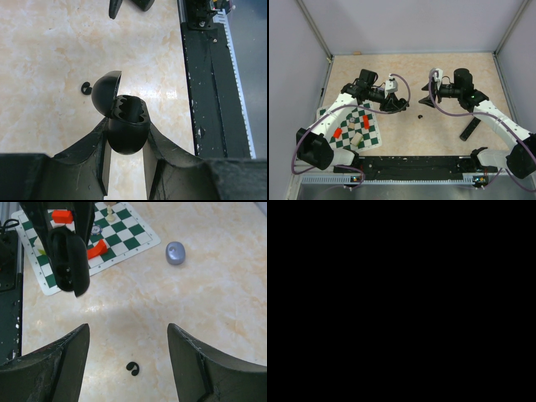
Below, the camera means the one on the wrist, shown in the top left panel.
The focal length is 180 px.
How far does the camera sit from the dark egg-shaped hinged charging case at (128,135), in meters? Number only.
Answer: 0.096
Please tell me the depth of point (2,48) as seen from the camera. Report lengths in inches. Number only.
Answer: 13.8
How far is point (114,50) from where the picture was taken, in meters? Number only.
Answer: 0.398
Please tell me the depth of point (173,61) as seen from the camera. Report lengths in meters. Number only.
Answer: 0.418
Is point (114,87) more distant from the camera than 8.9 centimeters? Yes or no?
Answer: yes
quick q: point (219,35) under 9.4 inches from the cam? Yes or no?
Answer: no
